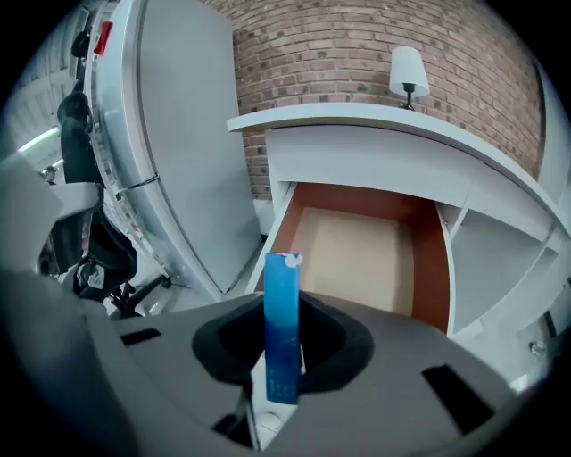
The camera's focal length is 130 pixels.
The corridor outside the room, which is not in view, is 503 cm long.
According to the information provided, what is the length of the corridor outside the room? 503 cm
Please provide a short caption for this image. Gripper with blue object before an open drawer
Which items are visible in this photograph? A lamp, a brick wall, a white counter with a drawer, a refrigerator-like cabinet, a black chair and a gripper with a blue object are visible.
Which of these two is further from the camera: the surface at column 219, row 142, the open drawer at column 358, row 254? I'd go with the surface at column 219, row 142.
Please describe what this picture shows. A gripper holds a slender blue object in front of an empty open drawer in a white counter, with a brick wall and a small lamp behind it.
